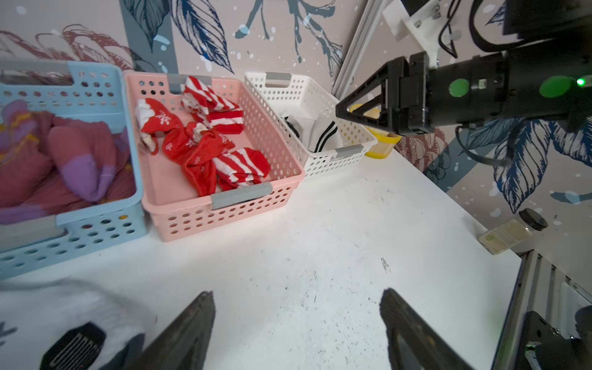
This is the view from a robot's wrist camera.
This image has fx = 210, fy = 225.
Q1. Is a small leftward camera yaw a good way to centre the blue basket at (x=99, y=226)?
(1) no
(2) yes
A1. 2

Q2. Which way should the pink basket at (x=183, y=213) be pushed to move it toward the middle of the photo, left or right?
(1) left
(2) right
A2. 2

